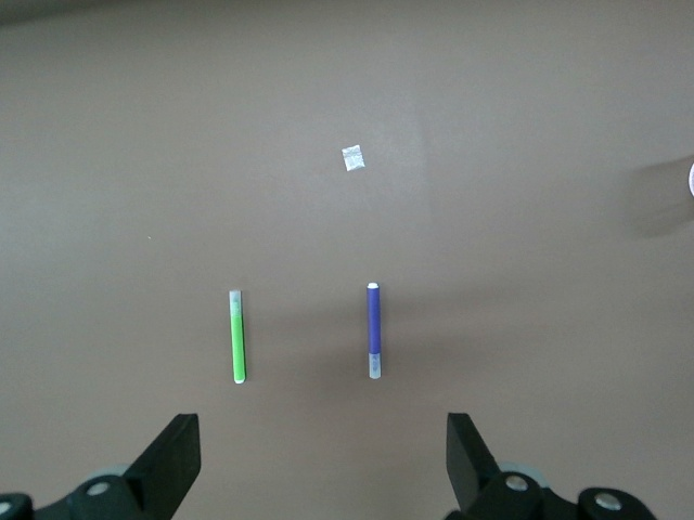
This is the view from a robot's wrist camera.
- distance camera the point at [467, 156]
In mm, please. No need to be exact. Digits only.
= 544
- Camera distance of the point at [310, 113]? In mm, please. No need to be exact. Digits only.
= 551
- Checking: how far is the point at [272, 382] from my camera right now? In mm, please. No need to be exact. Digits only.
= 597
- Guess how far the point at [621, 21] is from the lens. In mm, please. No need to be exact. Digits only.
= 513
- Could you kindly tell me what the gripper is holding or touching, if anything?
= Nothing, as far as can be seen
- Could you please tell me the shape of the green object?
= Long, thin and straight
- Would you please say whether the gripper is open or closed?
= It is open
